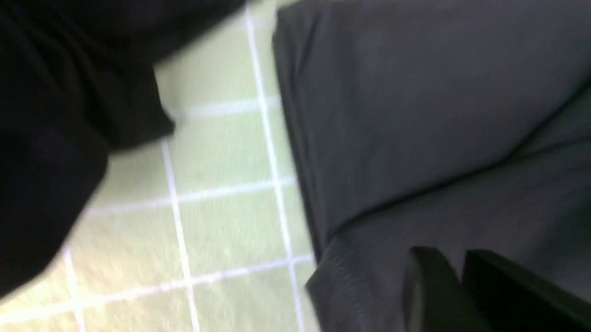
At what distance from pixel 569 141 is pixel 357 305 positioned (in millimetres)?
134

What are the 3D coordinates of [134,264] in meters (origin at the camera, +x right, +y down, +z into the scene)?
(-0.072, 0.042, 0.185)

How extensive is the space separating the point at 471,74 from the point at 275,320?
15.2 cm

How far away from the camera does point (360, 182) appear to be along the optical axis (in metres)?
0.196

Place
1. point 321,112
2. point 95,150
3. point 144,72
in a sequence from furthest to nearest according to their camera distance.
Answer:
1. point 321,112
2. point 144,72
3. point 95,150

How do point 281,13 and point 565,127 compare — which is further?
point 565,127

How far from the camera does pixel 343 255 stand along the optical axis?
19.1 centimetres

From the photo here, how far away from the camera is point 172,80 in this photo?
18.7 centimetres

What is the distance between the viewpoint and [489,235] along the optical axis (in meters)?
0.203

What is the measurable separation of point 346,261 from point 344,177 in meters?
0.039

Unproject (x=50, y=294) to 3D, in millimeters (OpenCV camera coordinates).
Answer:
(-106, 53, 179)

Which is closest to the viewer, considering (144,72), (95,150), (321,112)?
(95,150)

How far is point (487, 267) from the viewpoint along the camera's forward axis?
0.103m

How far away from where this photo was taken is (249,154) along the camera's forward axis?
19.4 centimetres

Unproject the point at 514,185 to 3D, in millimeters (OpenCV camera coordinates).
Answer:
(106, 7, 204)

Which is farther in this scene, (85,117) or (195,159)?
(195,159)

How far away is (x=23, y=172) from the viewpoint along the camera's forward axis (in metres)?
0.123

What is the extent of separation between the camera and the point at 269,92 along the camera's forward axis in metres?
0.195

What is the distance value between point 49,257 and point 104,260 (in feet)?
0.175

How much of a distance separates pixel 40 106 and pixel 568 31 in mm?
238

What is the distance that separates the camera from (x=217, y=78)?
7.49 inches

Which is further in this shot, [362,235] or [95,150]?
[362,235]

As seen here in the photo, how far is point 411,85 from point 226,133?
9.1 cm
